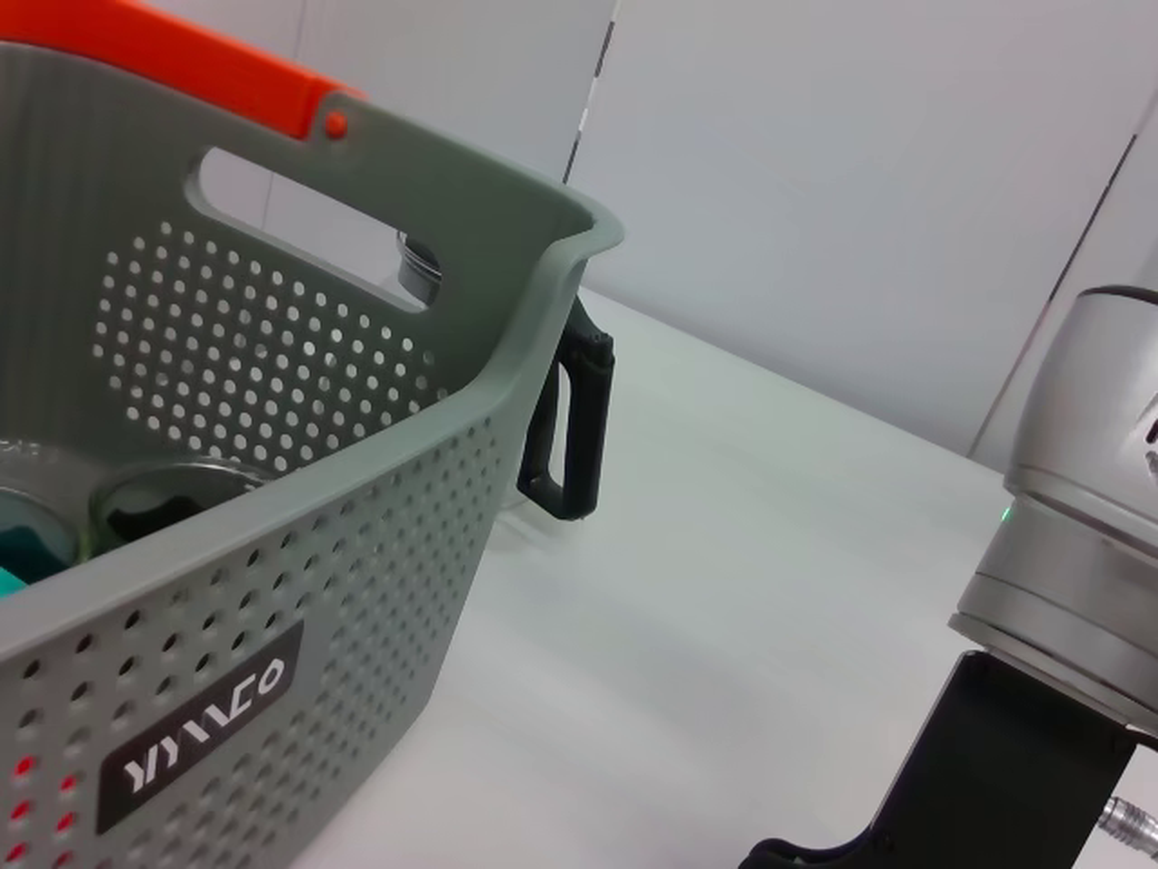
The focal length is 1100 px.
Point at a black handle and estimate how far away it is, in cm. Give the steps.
Pixel: (585, 353)
Edge pixels: (554, 517), (580, 301)
Span in pixels = √((580 − 554)² + (517 − 301)²) = 218 px
Actual span ≈ 10.5 cm
Depth = focal length × actual span / span in pixels = 1100 × 10.5 / 218 = 53.0 cm
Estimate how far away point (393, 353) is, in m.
0.406
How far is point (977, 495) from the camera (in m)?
0.797
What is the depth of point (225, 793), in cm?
25.4
